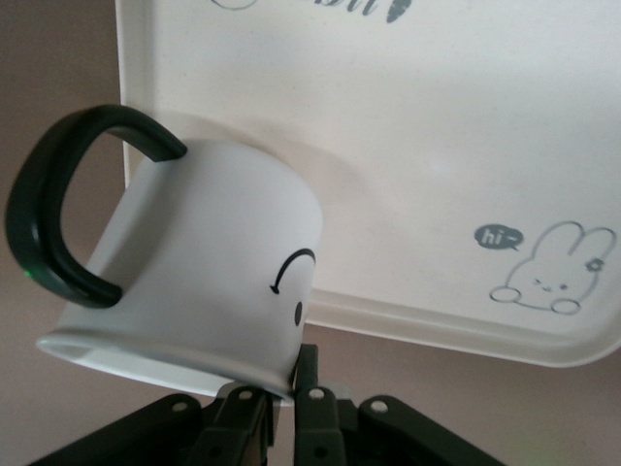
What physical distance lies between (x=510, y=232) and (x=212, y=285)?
166 millimetres

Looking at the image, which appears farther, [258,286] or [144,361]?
[144,361]

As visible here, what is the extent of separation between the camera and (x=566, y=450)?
1.040ft

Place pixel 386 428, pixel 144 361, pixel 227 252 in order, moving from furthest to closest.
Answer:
pixel 144 361
pixel 227 252
pixel 386 428

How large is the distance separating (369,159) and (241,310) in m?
0.104

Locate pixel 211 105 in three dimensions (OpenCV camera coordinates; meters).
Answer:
(-0.047, -0.061, 0.174)

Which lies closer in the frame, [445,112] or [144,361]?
[144,361]

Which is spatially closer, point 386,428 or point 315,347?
point 386,428

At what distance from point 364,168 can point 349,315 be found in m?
0.101

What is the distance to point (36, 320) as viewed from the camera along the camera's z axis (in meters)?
0.261

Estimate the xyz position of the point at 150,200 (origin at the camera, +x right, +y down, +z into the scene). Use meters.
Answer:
(-0.056, -0.013, 0.128)

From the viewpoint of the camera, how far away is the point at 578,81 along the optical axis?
0.532ft

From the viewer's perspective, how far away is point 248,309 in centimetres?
12.1

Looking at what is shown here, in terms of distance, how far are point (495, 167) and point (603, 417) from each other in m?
0.246

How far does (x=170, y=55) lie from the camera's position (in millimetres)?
163

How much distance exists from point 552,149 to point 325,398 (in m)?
0.157

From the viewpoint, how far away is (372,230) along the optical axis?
0.683 feet

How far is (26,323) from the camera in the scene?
263 millimetres

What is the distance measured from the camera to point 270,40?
15.9cm

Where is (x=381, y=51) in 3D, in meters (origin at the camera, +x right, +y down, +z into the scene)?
(0.029, -0.079, 0.159)

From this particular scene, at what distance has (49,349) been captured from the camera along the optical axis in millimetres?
118

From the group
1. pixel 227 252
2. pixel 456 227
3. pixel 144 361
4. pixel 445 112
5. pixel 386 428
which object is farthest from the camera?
pixel 456 227

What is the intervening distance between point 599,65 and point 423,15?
0.079 meters
